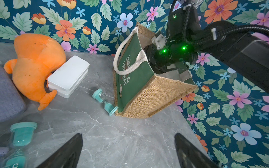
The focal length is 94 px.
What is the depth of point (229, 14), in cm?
44.4
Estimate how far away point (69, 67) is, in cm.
32.3
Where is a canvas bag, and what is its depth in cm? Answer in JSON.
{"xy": [152, 93], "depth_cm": 28.0}
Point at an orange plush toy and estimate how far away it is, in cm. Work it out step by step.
Pixel: (34, 64)
Opposite edges: (24, 95), (47, 36)
Span in the image = sqrt((47 - 24)**2 + (95 - 36)**2) = 63 px
Physical span ~ 17.7 cm
Depth = focal length * physical span / span in the image = 94 * 17.7 / 63 = 26.4 cm
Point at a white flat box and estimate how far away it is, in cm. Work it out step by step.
Pixel: (68, 75)
Opposite edges: (56, 89), (81, 58)
Span in the image = sqrt((81 - 56)**2 + (89 - 58)**2) = 40 px
Physical span ~ 13.6 cm
Depth = focal length * physical span / span in the image = 94 * 13.6 / 40 = 32.0 cm
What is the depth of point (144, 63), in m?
0.240
